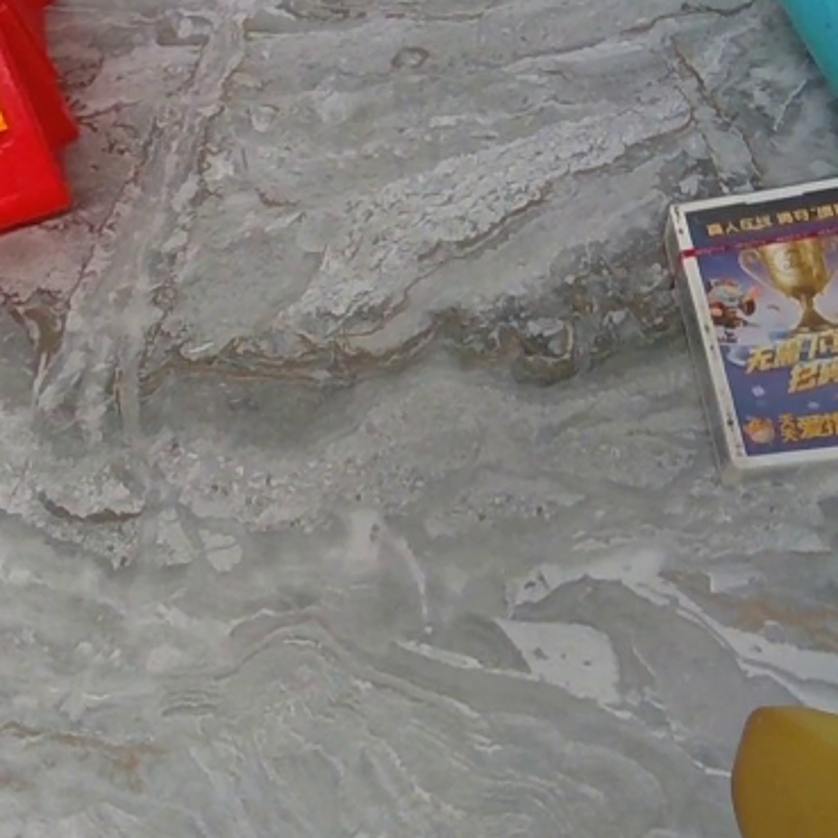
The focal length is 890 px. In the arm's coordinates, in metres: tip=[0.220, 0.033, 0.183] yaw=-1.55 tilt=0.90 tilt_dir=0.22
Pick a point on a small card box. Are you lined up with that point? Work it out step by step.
Small card box: pixel (818, 321)
Where the gripper would land, going straight down: (453, 804)
Offset right in the picture ≈ 0.118 m
Offset up in the picture ≈ 0.125 m
Picture right, in the arm's axes = (cos(yaw), sin(yaw)) = (cos(-1.55), sin(-1.55)) = (0.021, -1.000)
Picture up, in the arm's axes = (-sin(yaw), cos(yaw)) = (1.000, 0.021)
Move = offset right × picture right + offset up × picture up = 0.118 × (0.021, -1.000) + 0.125 × (1.000, 0.021) = (0.127, -0.115) m
New position = tip + move = (0.220, 0.033) + (0.127, -0.115) = (0.347, -0.082) m
Distance to move = √(0.127² + (-0.115)²) = 0.171 m
Lined up (within 0.02 m)? 0.171 ≥ 0.02, so no
